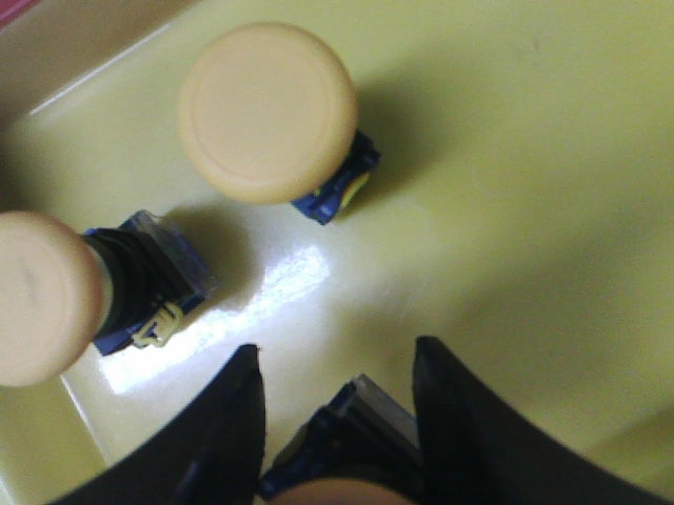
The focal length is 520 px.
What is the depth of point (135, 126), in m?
0.194
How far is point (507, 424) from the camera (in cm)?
7.8
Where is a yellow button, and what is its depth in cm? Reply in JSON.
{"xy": [268, 110], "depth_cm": 11.1}
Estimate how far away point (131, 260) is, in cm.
14.5
